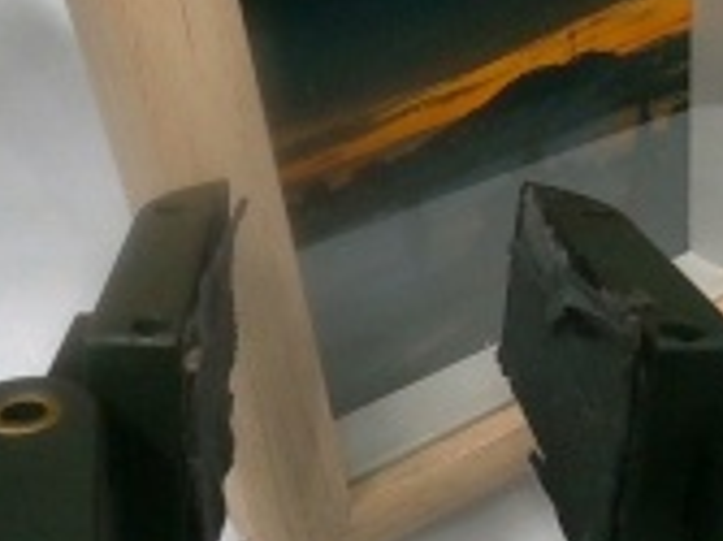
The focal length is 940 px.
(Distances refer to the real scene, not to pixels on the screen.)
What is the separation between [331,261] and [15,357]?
89mm

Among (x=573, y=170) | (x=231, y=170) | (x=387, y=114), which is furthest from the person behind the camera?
(x=573, y=170)

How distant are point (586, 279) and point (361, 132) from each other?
0.058m

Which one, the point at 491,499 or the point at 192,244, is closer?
the point at 192,244

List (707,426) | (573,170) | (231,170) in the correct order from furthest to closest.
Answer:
(573,170), (231,170), (707,426)

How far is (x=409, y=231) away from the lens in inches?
5.74

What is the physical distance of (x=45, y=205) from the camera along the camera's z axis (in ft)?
0.721

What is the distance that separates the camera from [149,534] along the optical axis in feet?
0.241

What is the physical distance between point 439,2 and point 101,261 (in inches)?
4.37

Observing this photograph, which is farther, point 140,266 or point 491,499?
point 491,499

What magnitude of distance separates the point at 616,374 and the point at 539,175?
0.077m

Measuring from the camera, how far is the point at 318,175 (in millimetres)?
134

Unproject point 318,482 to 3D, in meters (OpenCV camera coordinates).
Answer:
(-0.007, 0.031, 0.142)

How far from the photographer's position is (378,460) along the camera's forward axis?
0.507ft

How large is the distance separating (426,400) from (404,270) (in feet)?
0.081

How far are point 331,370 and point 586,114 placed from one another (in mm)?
58

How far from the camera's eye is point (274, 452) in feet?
0.419

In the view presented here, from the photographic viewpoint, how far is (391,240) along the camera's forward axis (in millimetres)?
145

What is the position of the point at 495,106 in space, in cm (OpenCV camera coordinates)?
(2.0, -2.5, 14.5)

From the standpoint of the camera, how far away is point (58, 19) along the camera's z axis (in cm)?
26.3

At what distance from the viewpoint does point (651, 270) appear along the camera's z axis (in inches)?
3.33

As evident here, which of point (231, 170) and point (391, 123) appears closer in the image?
point (231, 170)

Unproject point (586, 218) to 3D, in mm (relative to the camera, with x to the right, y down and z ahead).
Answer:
(22, -5, 95)
